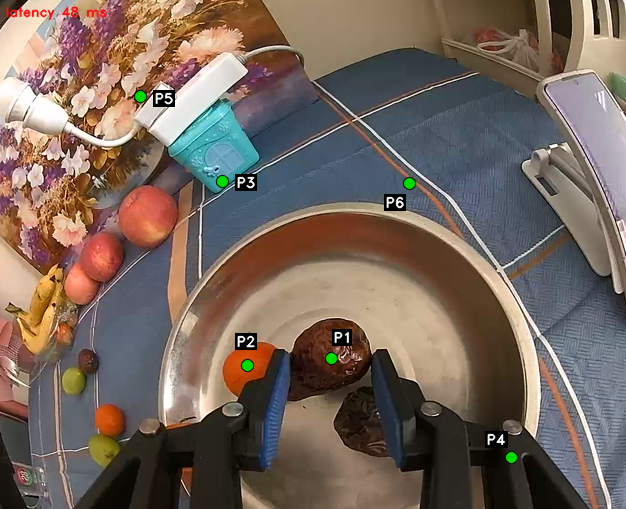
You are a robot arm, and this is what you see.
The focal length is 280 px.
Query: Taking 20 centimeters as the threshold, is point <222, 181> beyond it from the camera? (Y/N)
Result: Y
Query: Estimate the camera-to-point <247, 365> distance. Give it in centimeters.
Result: 14.0 centimeters
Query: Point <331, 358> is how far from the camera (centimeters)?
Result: 10.9 centimeters
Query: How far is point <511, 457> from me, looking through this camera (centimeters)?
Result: 4.4 centimeters
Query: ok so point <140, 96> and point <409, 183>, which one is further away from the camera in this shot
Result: point <140, 96>
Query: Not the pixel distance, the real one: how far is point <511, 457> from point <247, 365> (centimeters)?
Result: 13.1 centimeters
